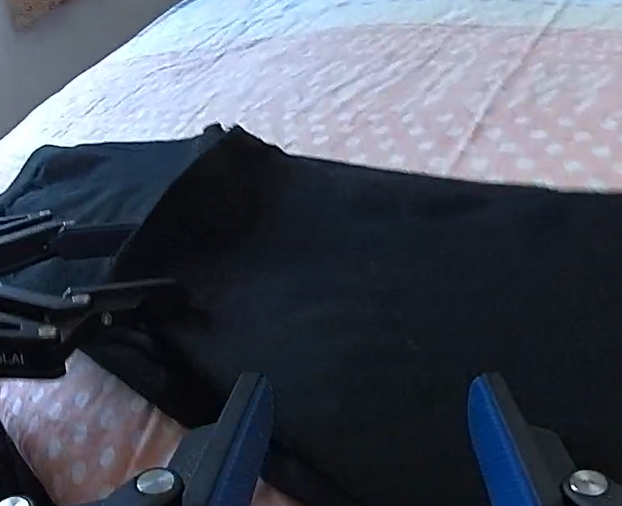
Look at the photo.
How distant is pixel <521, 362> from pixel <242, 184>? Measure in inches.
About 6.5 inches apart.
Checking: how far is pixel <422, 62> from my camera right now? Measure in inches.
About 14.2 inches.
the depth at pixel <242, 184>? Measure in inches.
Close to 9.9 inches.
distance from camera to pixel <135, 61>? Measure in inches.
Depth: 26.1 inches.
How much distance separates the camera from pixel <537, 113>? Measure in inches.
Roughly 10.4 inches from the viewpoint.
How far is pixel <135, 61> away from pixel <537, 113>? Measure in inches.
23.3 inches
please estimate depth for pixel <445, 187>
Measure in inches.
Close to 8.3 inches.
